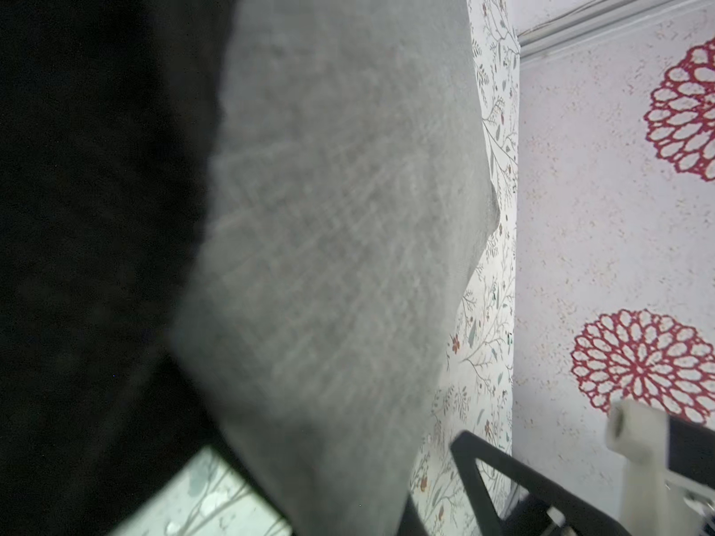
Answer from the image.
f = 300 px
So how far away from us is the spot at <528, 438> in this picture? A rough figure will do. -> It's 21 inches away.
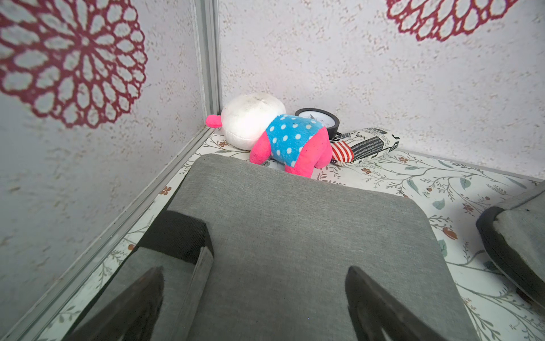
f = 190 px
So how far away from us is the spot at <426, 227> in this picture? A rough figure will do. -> It's 8 inches away.
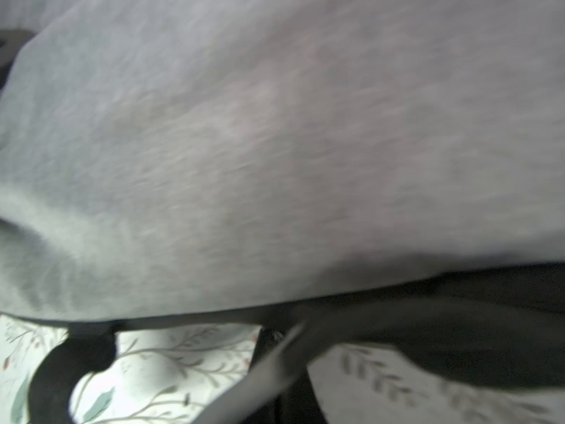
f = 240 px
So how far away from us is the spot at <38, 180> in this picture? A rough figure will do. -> It's 3 inches away.
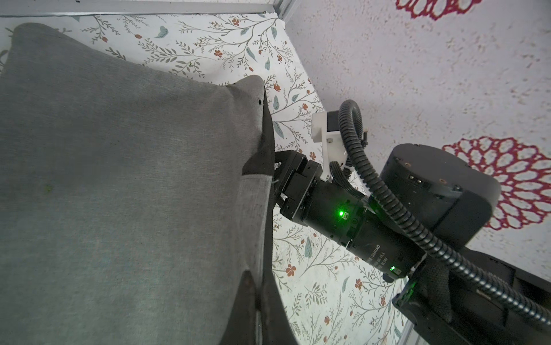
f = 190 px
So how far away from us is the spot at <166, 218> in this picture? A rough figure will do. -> It's 9 inches away.
